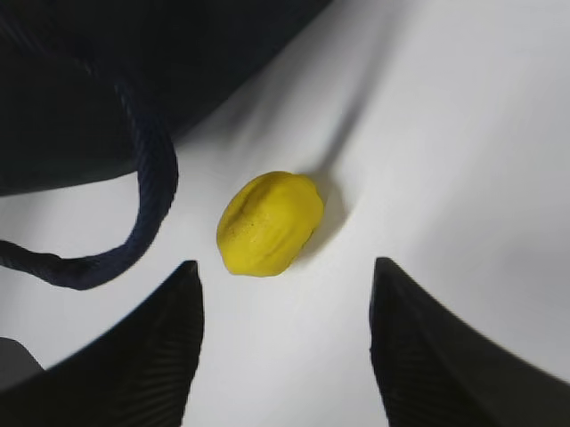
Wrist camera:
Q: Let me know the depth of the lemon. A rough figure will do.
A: Around 22 cm.
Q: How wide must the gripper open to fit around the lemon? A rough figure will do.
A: Around 5 cm.
